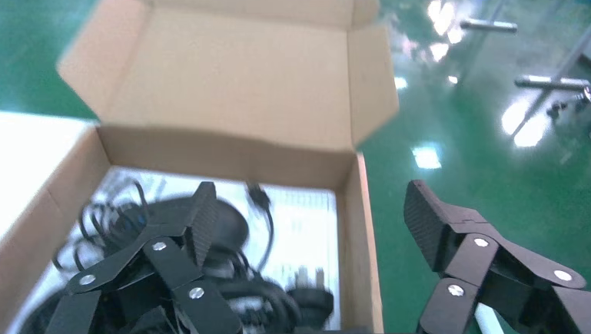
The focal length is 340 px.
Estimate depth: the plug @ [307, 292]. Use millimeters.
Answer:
260 millimeters
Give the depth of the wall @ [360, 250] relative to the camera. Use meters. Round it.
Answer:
0.26 meters
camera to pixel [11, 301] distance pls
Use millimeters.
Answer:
238 millimeters
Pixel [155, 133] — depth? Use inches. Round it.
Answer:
12 inches
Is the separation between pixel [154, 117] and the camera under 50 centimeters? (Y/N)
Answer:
Y
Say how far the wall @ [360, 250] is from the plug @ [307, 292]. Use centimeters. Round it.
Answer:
5 centimeters
